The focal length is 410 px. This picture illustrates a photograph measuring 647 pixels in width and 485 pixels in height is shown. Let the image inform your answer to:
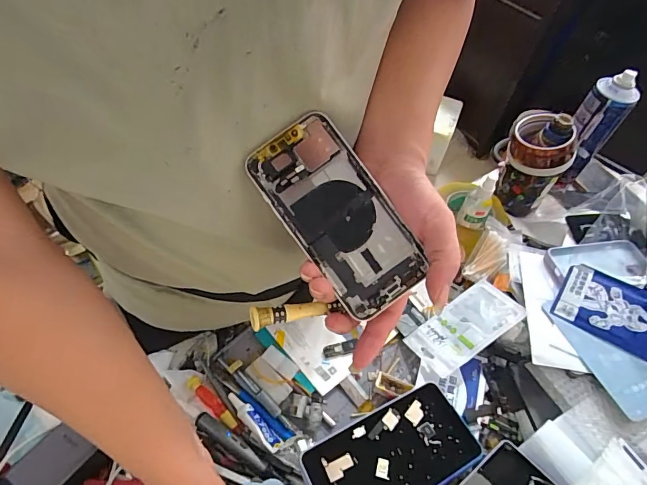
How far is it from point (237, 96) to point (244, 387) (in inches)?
13.92

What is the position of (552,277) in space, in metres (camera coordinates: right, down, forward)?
(0.312, 0.048, 0.564)

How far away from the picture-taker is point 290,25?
0.246 meters

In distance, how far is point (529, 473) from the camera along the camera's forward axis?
1.476 feet

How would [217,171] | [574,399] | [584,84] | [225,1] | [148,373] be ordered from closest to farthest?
[225,1] → [217,171] → [148,373] → [574,399] → [584,84]

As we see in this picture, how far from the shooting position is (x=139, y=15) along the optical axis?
21.4 centimetres

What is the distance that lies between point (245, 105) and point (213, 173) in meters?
0.052

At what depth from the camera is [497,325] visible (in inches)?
20.99

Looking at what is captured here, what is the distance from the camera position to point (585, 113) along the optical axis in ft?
2.143

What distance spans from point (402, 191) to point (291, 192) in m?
0.082

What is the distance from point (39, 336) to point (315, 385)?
309mm

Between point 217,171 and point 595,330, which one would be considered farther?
point 595,330

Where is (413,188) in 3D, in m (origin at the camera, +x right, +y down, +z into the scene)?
(0.064, -0.039, 0.297)

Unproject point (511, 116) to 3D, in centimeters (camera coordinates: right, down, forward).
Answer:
(73.9, -49.7, 163.0)

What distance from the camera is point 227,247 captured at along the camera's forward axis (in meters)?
0.336

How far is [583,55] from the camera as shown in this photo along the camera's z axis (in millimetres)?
1483

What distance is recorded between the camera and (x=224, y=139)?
0.286m

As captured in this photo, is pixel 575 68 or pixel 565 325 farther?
pixel 575 68

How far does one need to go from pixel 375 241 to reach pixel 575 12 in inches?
66.11

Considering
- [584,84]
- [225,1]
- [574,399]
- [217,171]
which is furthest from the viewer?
[584,84]

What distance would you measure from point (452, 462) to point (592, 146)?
549 mm

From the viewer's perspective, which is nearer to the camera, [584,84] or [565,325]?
[565,325]

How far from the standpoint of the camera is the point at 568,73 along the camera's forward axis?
4.992 ft
